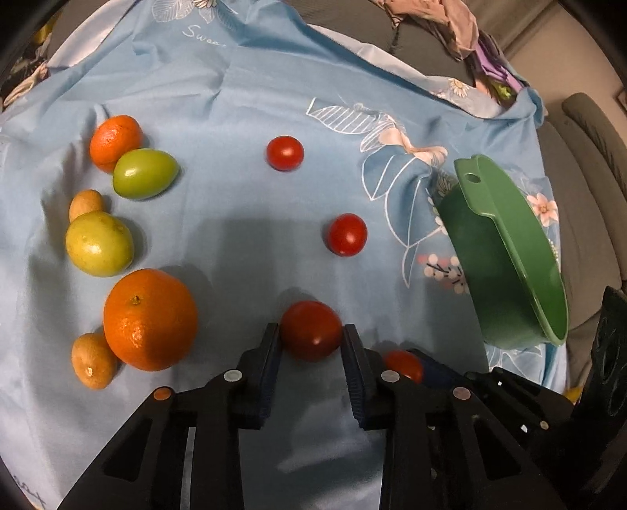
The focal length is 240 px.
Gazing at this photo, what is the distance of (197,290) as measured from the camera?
4.68 inches

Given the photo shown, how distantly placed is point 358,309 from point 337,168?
0.122 m

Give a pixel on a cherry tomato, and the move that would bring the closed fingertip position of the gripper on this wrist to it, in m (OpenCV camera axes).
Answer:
(310, 330), offset (0.000, -0.007, -0.024)

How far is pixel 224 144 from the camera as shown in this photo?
16.2 centimetres

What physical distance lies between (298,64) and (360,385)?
1.358 feet

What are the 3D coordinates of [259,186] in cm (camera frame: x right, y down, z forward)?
(-3.7, -5.7, 15.9)

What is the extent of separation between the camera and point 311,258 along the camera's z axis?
0.151 meters

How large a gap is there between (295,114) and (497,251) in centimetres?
19.2

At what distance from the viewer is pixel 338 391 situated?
0.398 feet

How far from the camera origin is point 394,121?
214 millimetres

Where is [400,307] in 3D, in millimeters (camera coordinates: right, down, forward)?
(61, 27, 158)

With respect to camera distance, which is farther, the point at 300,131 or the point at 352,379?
the point at 300,131

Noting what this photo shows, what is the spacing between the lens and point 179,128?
0.148 meters

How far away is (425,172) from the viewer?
0.589 ft

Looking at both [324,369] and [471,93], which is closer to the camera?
[324,369]

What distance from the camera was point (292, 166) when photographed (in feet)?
0.548

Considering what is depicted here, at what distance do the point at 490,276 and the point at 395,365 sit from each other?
0.093 m

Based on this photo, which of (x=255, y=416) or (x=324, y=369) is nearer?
(x=255, y=416)
